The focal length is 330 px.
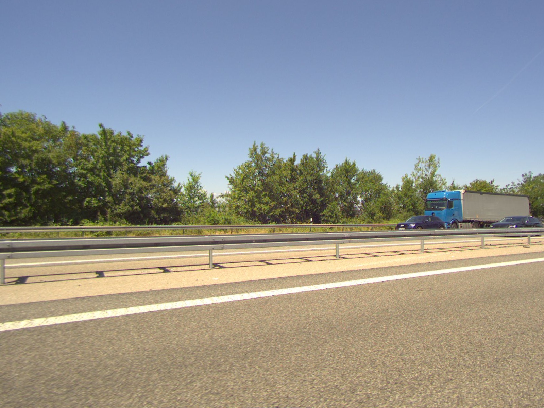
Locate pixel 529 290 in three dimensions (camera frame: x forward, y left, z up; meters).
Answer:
(6.17, -4.83, -1.56)

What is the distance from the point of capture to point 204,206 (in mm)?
30867

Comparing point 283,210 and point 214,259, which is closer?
point 214,259

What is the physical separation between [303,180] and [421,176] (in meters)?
24.0

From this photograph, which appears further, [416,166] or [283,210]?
[416,166]

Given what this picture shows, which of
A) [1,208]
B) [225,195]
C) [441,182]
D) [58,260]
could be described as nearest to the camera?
[58,260]

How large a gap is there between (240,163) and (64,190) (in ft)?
52.3

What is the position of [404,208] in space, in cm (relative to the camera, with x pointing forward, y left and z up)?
(4310, -1715, -63)

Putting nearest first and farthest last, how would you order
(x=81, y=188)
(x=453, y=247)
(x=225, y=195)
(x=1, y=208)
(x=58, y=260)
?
(x=58, y=260) < (x=453, y=247) < (x=1, y=208) < (x=81, y=188) < (x=225, y=195)

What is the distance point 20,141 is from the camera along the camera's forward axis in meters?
23.2

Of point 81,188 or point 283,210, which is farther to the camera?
point 283,210

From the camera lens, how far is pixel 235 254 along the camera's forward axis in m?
9.96

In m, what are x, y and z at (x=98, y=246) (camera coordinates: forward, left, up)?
(6.73, 3.46, -0.82)

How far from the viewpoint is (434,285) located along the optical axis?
21.0 ft

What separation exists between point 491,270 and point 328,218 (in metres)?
29.2

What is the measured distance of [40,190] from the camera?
24.6 metres

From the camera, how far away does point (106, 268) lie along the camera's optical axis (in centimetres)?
745

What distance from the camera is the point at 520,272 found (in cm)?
781

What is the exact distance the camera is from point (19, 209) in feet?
76.7

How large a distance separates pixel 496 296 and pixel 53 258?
10.2 meters

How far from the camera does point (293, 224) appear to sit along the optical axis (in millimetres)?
30717

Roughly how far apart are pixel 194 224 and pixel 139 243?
19.5 m

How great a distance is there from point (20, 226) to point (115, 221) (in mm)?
6044
